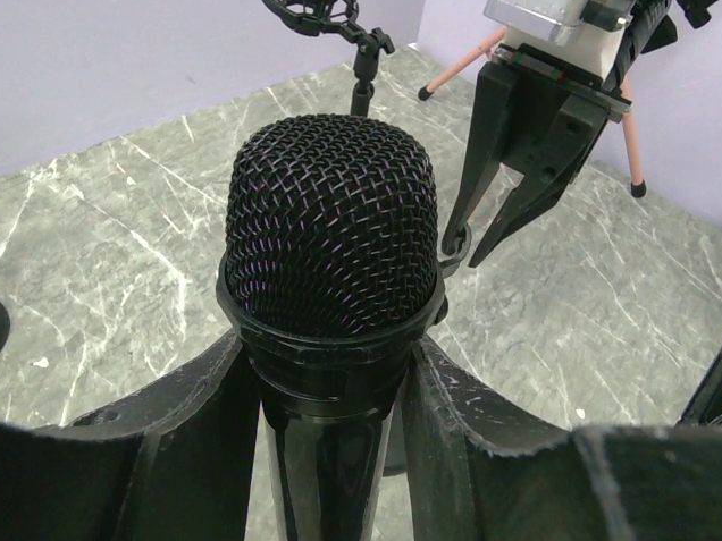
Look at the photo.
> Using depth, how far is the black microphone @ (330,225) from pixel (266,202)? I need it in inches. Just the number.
0.5
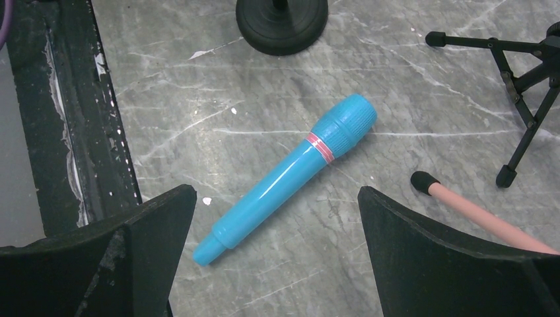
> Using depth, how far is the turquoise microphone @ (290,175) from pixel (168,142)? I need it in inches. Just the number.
6.1
